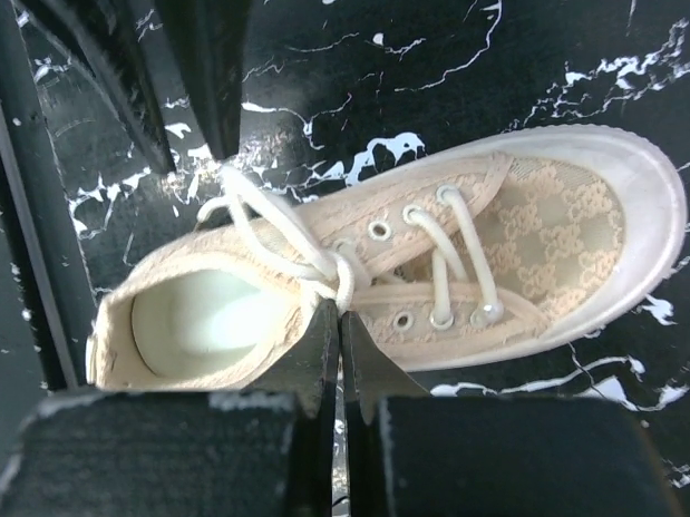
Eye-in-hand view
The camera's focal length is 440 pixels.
How far does the camera sit from the knot at (346,271)? -> 14.9cm
Say which is more distant from the camera: the sneaker at (521,259) or the spot at (391,89). -> the spot at (391,89)
What's the distance from my viewpoint to the spot at (456,67)? -> 21.8cm
